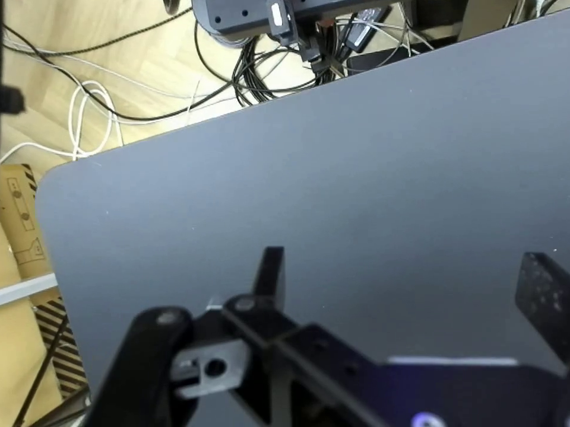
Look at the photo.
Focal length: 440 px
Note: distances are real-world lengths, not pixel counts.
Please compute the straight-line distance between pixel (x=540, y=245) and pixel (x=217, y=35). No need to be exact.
40 cm

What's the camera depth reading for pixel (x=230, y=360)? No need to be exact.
12 cm

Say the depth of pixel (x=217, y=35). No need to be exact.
48 cm

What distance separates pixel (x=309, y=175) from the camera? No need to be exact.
47 cm

